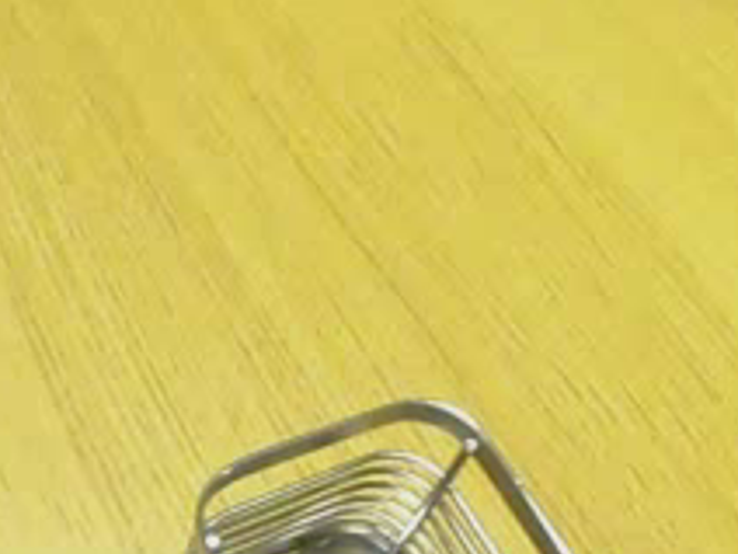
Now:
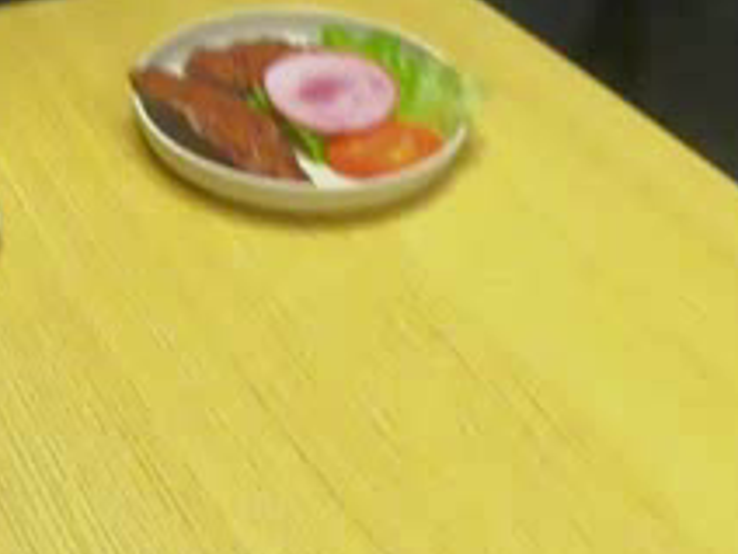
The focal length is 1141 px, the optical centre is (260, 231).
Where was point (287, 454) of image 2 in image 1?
[283, 171]
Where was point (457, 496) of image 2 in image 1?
[463, 229]
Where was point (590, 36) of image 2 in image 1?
out of view
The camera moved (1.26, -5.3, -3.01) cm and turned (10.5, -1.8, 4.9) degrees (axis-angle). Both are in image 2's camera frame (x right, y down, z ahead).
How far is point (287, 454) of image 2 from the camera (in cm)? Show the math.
Same point in image 1: (283, 171)
Lens distortion: too large to triangulate
Depth ≈ 45.9 cm
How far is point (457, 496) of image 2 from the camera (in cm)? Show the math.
Same point in image 1: (463, 229)
Lens distortion: too large to triangulate
Depth ≈ 44.1 cm
